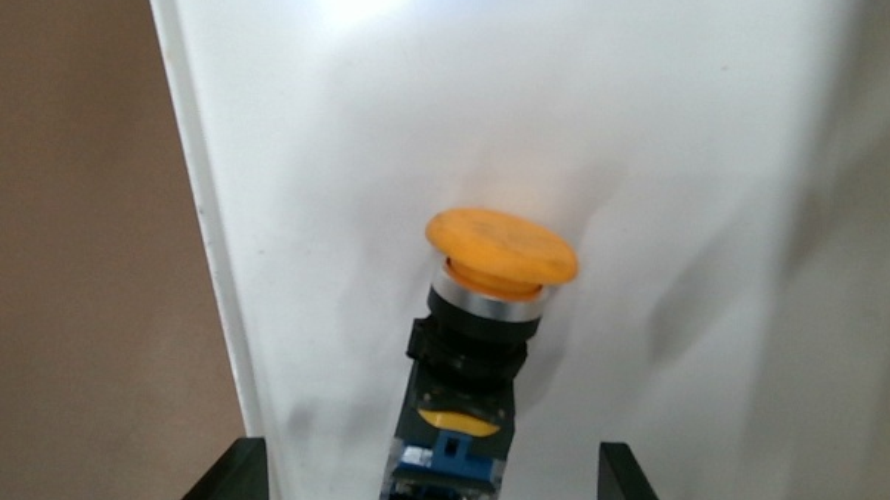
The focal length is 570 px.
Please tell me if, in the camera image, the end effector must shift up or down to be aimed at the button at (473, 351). Shift up, then it points at the button at (473, 351).
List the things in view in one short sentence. There is a switch with an orange mushroom-shaped cap and a black and blue body, a white surface, a brown area to the left, and two dark gripper tips at the bottom edge.
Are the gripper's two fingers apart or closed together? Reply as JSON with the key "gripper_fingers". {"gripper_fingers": "apart"}
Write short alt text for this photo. Push-button switch lying on a white surface
